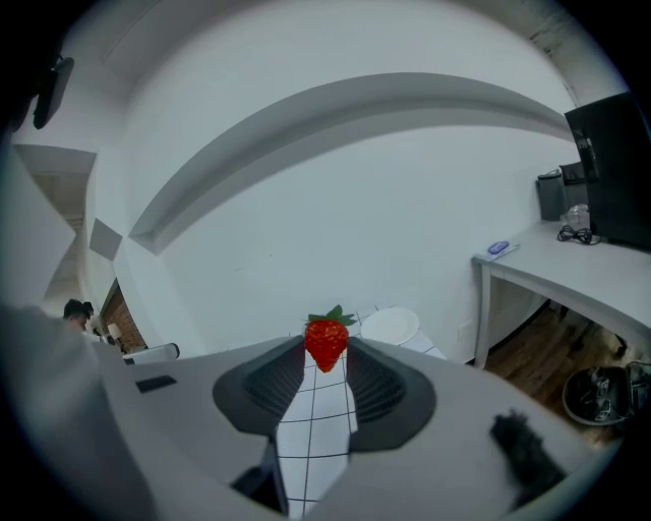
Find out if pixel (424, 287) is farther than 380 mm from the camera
yes
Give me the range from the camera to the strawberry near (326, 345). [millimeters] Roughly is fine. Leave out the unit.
102
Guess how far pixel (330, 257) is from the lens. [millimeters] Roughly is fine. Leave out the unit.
553
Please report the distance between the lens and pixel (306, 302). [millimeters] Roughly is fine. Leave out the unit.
593
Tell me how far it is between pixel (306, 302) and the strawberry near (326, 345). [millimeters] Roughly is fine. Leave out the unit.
510
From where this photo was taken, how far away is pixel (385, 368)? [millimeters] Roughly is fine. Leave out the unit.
64
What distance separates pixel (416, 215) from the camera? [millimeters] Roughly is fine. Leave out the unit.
497
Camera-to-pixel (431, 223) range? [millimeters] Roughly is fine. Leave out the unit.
497
